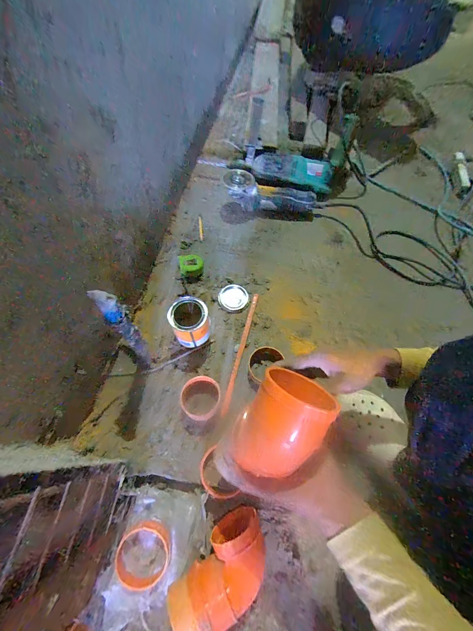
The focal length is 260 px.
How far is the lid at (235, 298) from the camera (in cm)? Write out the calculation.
Opposite edges: (217, 298), (249, 298)
Actual span: about 8.4 cm
Apparent span = 249 - 217 = 32 px
Depth = focal length * actual span / apparent span = 260 * 8.4 / 32 = 68.2 cm
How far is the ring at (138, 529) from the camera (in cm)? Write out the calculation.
Opposite edges: (143, 521), (143, 591)
Actual span: about 12.0 cm
Apparent span = 591 - 521 = 70 px
Depth = focal length * actual span / apparent span = 260 * 12.0 / 70 = 44.6 cm
